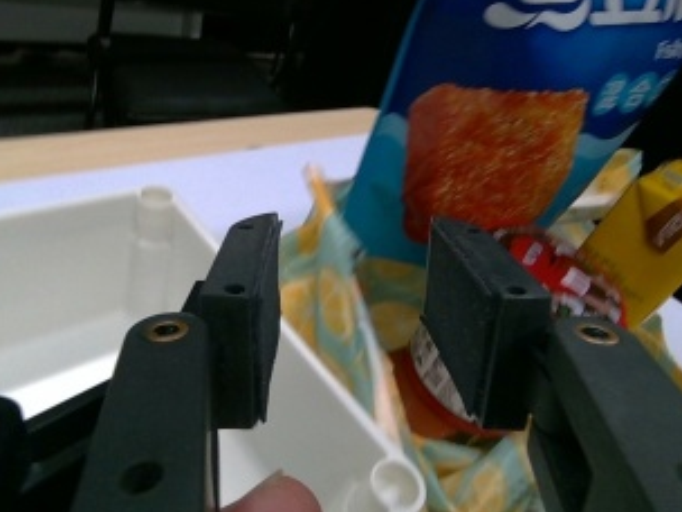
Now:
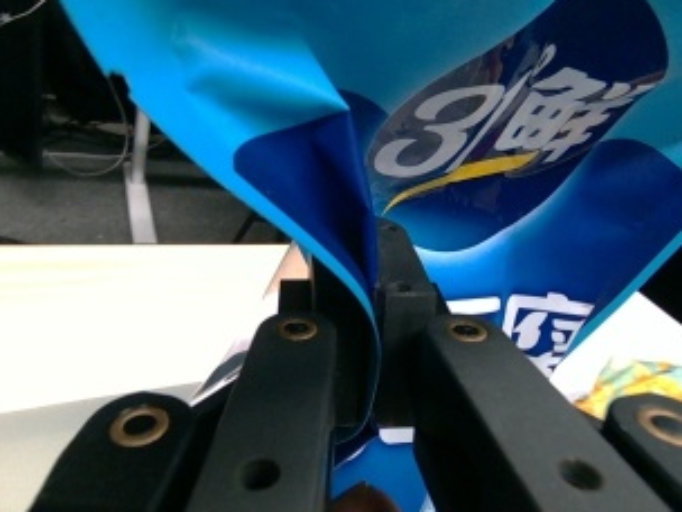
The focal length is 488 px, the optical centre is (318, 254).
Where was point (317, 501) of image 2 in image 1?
on the gripper
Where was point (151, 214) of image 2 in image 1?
out of view
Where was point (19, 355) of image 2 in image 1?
out of view
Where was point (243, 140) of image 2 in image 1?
out of view
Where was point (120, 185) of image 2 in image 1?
out of view
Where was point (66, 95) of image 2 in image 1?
out of view
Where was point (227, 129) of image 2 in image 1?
out of view
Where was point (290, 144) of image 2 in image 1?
moved
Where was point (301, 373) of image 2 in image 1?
on the gripper
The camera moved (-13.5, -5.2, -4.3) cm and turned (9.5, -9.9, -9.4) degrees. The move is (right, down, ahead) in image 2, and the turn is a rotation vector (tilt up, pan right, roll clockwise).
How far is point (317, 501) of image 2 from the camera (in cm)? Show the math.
Match in image 1: it moves with the camera, so can't triangulate
Depth ≈ 4.8 cm
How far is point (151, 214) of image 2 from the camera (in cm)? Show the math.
Match in image 1: out of view, so can't triangulate
Depth ≈ 154.2 cm
